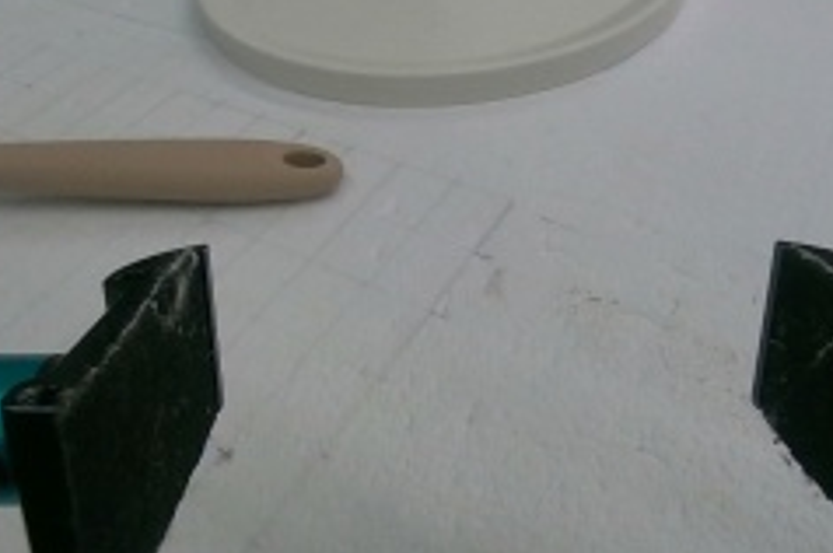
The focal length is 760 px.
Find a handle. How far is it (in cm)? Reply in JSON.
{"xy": [138, 169], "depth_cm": 22.6}
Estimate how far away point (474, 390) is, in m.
0.178
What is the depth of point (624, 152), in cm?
23.5
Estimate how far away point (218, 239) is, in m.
0.221
